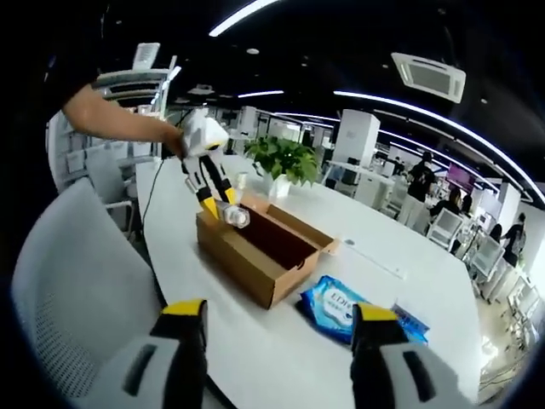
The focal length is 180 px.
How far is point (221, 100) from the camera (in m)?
5.43
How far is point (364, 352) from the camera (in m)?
0.06
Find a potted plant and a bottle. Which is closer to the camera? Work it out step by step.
Potted plant: pixel (285, 158), depth ≈ 78.2 cm
Bottle: pixel (233, 216), depth ≈ 30.2 cm
Comparison: 30.2 < 78.2
Closer: bottle
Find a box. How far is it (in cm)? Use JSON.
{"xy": [255, 250], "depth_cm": 49.2}
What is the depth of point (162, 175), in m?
0.94
